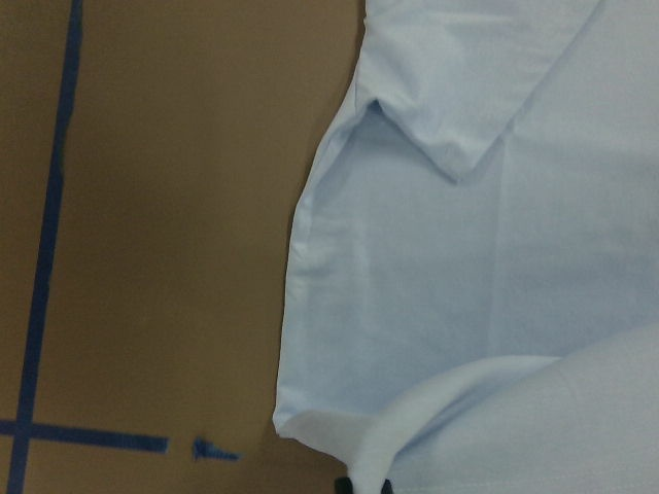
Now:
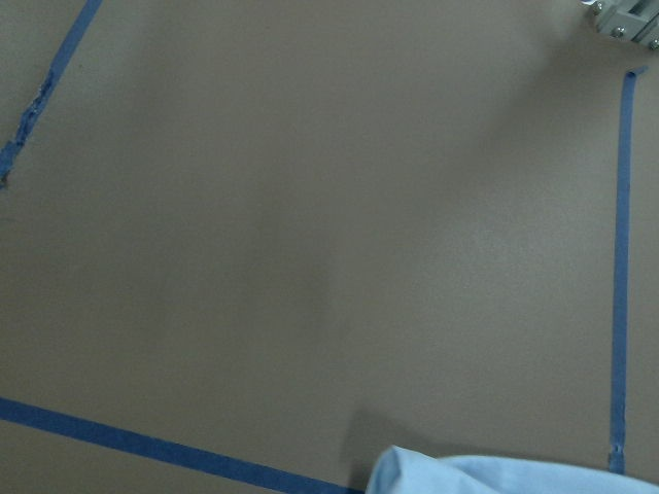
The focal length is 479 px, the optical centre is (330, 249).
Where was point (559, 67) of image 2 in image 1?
out of view
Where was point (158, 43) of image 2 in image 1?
out of view
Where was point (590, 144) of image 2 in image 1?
out of view
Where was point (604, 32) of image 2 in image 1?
out of view
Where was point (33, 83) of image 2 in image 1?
out of view
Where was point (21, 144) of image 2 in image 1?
out of view
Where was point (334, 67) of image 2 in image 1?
out of view
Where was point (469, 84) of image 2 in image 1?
out of view
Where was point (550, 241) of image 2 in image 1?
out of view
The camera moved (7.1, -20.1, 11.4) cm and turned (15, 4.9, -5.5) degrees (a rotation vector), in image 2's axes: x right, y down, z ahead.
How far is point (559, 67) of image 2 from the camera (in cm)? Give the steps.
In image 1: out of view, so can't triangulate
Estimated depth ≈ 37.2 cm
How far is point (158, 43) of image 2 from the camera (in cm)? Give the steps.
In image 1: out of view, so can't triangulate
Estimated depth ≈ 33.2 cm
